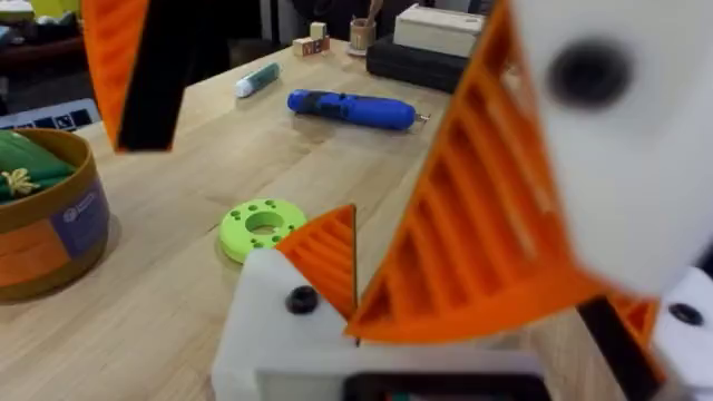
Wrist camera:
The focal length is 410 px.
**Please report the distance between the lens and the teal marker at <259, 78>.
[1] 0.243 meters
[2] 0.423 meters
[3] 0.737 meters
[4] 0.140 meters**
3

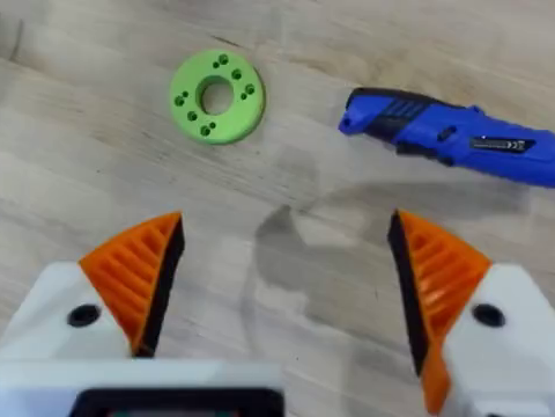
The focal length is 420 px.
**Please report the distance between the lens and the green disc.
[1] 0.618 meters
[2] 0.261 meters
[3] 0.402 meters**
3

